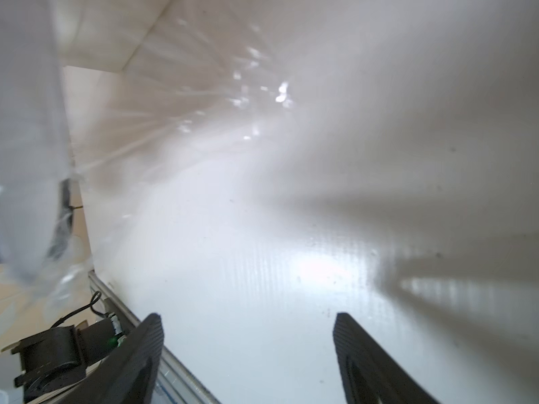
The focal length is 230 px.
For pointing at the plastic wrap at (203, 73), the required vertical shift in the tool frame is up.
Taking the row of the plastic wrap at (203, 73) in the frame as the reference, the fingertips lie below it.
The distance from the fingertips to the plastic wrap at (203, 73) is 150 millimetres.
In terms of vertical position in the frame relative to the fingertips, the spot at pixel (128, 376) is further down.
